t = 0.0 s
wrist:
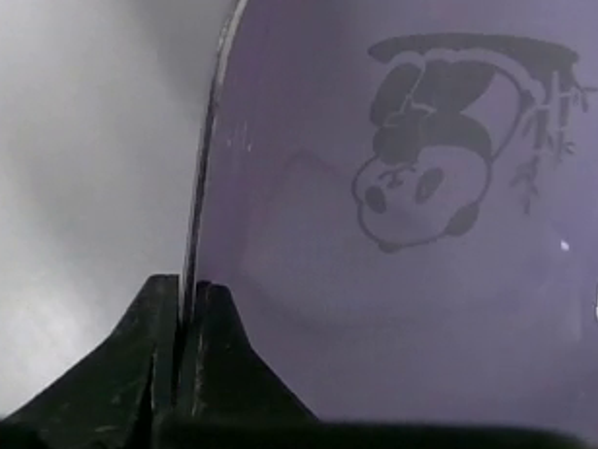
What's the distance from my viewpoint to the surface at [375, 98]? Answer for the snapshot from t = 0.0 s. 170 mm.
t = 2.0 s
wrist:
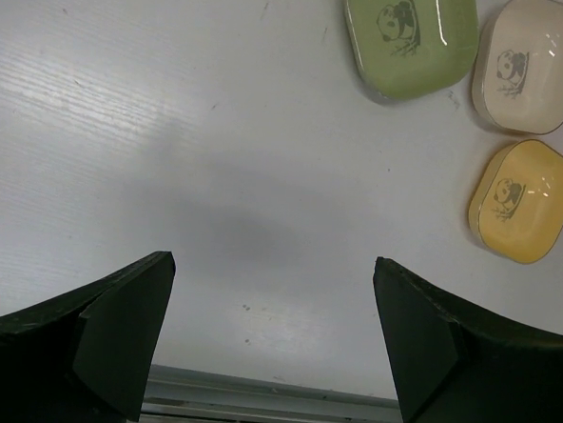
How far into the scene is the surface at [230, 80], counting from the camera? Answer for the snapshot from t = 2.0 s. 359 mm.
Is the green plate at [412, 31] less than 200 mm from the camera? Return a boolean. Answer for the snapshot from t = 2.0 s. False
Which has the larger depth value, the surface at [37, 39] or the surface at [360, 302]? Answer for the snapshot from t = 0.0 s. The surface at [360, 302].
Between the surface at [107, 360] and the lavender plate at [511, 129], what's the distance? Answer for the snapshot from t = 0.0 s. 117 mm.
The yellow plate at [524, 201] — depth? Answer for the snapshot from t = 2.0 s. 496 mm.
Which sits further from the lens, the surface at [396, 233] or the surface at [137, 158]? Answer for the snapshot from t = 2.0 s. The surface at [396, 233].
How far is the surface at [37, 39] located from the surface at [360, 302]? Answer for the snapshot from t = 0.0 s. 98 mm.
